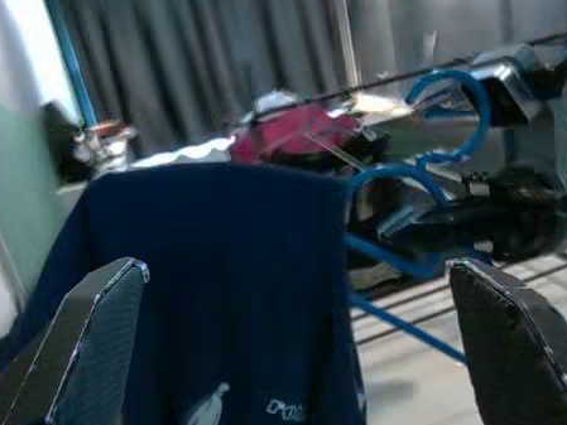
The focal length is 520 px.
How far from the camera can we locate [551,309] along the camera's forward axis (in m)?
0.087

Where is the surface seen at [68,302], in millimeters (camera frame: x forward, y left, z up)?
(87, 37, -16)

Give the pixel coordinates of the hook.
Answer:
(448, 98)

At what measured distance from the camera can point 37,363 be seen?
0.074m

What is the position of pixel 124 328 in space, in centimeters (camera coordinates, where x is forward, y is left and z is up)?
(9.2, 2.9, -2.1)

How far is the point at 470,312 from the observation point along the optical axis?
0.102 metres

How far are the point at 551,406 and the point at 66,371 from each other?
70 mm

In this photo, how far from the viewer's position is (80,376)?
72 millimetres

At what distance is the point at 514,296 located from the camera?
9.0 centimetres

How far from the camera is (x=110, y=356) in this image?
0.085 meters

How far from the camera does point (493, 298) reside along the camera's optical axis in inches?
3.68

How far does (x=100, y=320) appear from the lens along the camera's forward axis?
8.1cm
